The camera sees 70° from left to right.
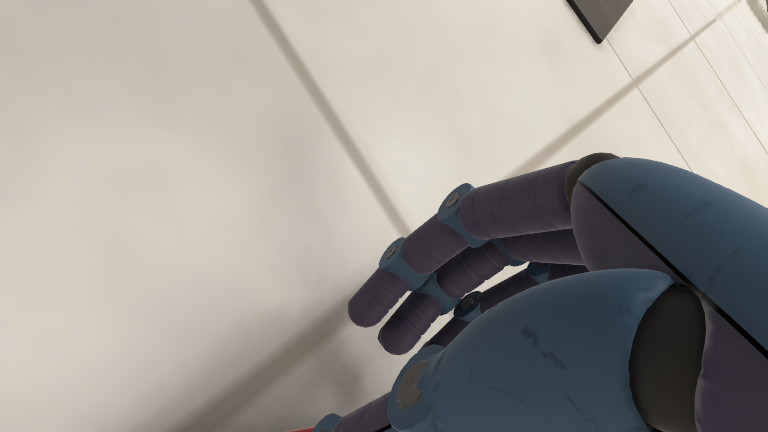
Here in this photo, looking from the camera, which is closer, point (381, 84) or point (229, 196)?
point (229, 196)

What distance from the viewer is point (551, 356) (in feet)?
0.29

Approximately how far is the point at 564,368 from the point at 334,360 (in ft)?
0.47

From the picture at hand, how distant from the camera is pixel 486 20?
44.6cm

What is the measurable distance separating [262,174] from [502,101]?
9.10 inches

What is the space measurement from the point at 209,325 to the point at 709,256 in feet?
0.51

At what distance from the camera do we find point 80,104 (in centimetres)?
19.1

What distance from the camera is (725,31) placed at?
135.9 centimetres

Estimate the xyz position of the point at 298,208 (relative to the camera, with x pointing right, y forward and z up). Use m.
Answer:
(-0.037, 0.235, 0.003)

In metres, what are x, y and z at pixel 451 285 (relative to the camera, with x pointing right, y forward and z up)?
(0.025, 0.202, -0.026)

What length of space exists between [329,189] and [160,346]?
105mm

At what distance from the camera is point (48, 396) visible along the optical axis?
15.0 cm

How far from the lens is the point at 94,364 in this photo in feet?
0.53

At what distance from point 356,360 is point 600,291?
0.15 meters

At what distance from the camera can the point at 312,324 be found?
0.707ft

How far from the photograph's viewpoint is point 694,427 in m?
0.08

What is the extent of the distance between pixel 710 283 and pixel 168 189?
0.573 ft

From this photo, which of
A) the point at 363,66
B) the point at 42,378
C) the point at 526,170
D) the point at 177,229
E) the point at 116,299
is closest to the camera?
the point at 42,378

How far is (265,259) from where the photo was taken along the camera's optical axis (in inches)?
8.42

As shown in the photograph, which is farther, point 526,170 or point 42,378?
point 526,170

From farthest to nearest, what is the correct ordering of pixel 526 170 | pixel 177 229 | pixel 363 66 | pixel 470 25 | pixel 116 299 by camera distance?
pixel 470 25
pixel 526 170
pixel 363 66
pixel 177 229
pixel 116 299

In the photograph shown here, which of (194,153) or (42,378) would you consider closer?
(42,378)

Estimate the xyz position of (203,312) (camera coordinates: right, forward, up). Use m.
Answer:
(-0.062, 0.189, -0.033)
